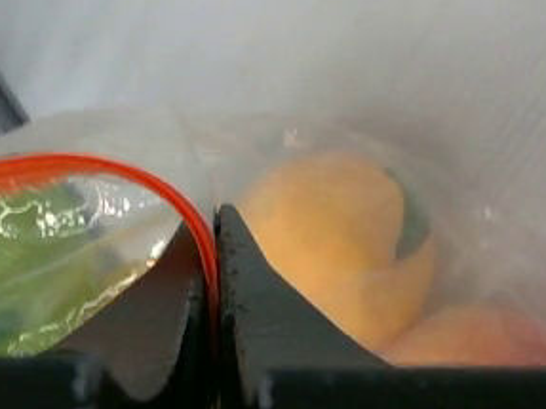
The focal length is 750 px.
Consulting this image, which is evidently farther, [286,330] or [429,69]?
[429,69]

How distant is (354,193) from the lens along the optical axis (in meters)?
0.327

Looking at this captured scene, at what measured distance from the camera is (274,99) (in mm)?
371

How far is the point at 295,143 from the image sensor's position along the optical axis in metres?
0.352

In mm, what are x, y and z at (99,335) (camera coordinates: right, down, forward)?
(-23, 17, 97)

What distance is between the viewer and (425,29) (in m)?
0.322

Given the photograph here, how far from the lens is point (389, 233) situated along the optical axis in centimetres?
31.9

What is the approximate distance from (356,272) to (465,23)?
11.2cm

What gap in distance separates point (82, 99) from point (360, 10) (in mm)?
202

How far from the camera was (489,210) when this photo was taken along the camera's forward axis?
0.301 m

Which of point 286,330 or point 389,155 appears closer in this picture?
point 286,330

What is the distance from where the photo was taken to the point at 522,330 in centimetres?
28.9

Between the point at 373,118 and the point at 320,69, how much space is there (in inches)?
1.55

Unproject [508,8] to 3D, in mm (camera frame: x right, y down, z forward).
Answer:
(93, -78, 299)

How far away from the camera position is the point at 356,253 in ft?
1.032

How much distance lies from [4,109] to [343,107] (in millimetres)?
275

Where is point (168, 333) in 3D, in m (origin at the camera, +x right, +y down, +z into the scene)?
(-0.014, 0.017, 0.099)

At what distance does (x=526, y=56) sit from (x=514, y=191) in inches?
2.07

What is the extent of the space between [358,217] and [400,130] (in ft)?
0.140

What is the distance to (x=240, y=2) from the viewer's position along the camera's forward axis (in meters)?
0.389
